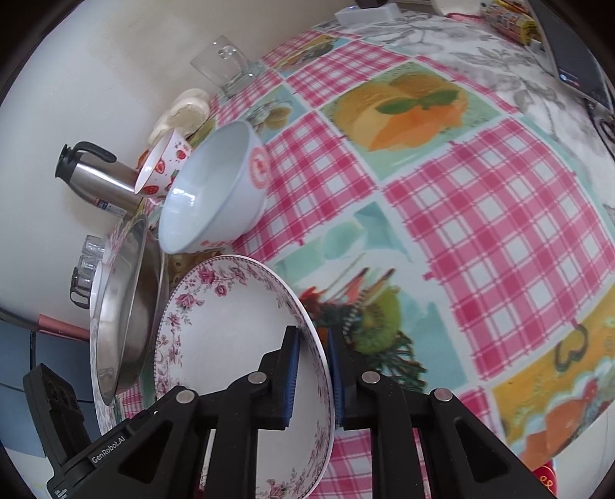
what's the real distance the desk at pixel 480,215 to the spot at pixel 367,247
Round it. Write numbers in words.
Seven centimetres
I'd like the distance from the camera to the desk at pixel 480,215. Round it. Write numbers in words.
Ten centimetres
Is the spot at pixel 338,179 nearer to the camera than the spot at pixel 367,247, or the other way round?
The spot at pixel 367,247
